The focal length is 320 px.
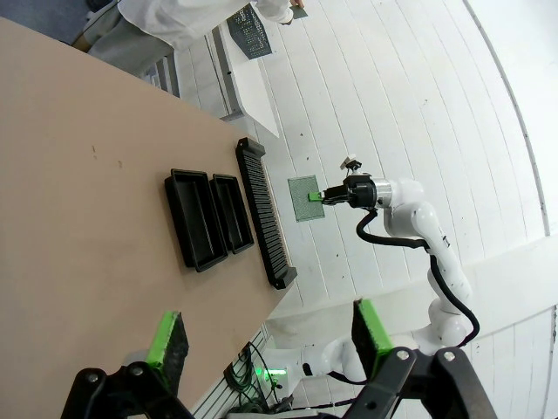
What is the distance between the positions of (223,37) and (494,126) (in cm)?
185.3

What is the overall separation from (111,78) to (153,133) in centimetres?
13.8

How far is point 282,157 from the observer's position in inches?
86.74

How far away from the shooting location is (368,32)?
2.035 meters

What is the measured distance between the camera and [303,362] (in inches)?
39.13

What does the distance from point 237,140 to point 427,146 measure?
4.888 ft

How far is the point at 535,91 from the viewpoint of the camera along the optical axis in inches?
65.23

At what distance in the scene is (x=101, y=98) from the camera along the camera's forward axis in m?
0.421

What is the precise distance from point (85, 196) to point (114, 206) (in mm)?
56

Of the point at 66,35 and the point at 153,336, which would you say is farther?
the point at 66,35

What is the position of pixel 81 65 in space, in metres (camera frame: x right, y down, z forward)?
(-0.301, -0.226, 0.380)

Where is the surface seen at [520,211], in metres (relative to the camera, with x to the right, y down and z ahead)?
(1.667, -0.011, 1.715)

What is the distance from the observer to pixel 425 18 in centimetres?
190.5

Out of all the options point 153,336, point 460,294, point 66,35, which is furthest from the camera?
point 66,35

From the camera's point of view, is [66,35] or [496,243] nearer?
[66,35]

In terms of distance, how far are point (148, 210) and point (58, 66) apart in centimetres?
27.3

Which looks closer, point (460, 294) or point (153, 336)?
point (153, 336)

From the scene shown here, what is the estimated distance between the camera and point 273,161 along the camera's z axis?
2.219 m

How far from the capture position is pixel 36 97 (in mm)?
293

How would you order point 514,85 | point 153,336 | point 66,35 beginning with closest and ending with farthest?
point 153,336, point 66,35, point 514,85

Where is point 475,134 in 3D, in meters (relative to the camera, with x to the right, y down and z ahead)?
(1.364, -0.540, 1.828)

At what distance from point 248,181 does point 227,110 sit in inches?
58.86

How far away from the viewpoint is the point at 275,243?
1.027m
